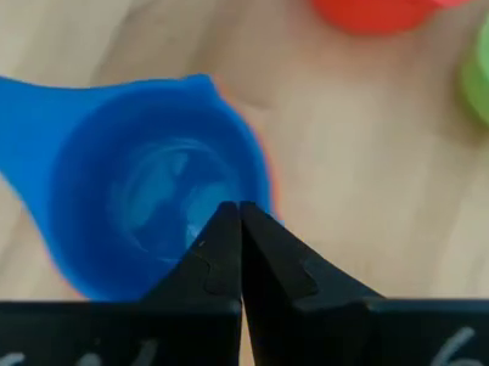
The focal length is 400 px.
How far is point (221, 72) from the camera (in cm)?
20.0
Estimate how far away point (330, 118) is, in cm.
18.7
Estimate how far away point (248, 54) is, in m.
0.20
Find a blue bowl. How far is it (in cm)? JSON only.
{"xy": [147, 189], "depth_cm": 16.8}
